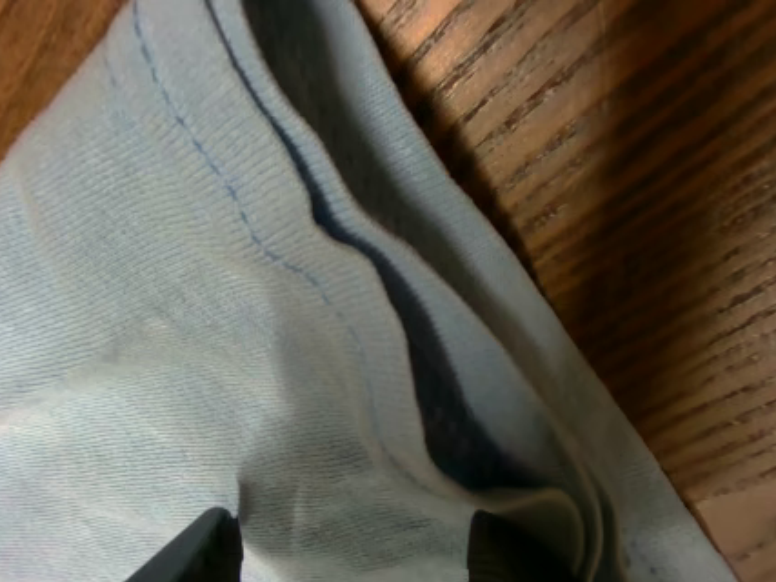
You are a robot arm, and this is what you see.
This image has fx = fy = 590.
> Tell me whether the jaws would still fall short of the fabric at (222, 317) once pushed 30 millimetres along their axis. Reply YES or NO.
NO
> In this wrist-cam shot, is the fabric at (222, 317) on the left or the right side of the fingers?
Left
